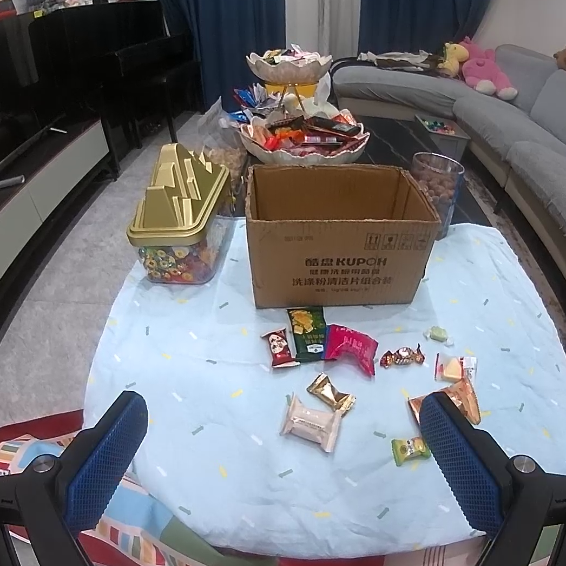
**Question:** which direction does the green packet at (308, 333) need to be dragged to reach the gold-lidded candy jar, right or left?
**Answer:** Left.

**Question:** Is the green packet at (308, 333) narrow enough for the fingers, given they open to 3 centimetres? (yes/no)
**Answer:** No.

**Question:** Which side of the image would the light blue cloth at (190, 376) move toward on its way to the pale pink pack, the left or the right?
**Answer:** Right.

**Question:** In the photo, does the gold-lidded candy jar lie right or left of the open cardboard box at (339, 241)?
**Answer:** Left.

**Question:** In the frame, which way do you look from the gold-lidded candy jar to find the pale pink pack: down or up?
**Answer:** Down.

